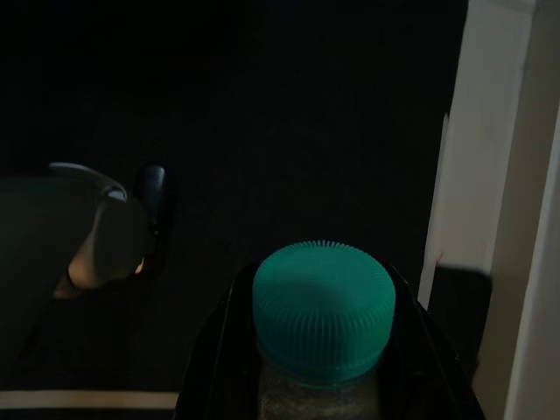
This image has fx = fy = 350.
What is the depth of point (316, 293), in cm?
6.6
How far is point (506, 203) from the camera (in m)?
0.66
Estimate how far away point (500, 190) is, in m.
0.70
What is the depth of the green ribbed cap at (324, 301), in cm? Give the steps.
Real size ≈ 2.8 cm
Opposite edges: (324, 241), (324, 381)
Size in pixels = 381 - 241 = 140 px
Distance from the camera = focal length × real size / size in pixels = 350 × 2.8 / 140 = 7.0 cm
